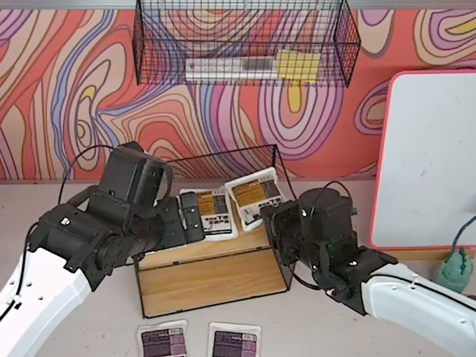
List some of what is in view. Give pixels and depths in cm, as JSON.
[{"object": "pink framed whiteboard", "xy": [442, 155], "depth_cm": 96.3}]
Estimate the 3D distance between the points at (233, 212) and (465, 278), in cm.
46.2
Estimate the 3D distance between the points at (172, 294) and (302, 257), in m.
0.354
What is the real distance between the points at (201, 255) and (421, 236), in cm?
46.9
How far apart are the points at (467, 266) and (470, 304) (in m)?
0.466
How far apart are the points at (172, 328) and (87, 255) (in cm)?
50.5
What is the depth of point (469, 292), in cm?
101.9
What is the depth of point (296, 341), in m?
0.967
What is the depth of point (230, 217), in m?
0.919
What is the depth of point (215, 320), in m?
0.982
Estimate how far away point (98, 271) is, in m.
0.513
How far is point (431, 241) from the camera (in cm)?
103.5
